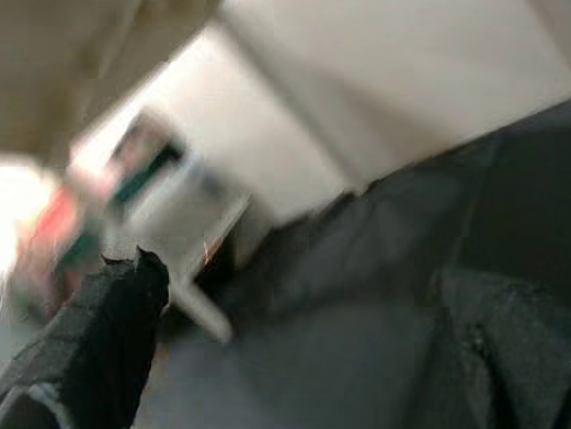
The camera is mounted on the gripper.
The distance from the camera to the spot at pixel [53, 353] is 0.06 m.
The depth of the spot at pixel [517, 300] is 0.08 m.
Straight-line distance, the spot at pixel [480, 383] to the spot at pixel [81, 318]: 0.07 m.
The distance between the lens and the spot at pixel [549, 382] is 0.07 m.
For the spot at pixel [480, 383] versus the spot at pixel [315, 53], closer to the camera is the spot at pixel [480, 383].
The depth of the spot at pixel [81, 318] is 0.07 m.
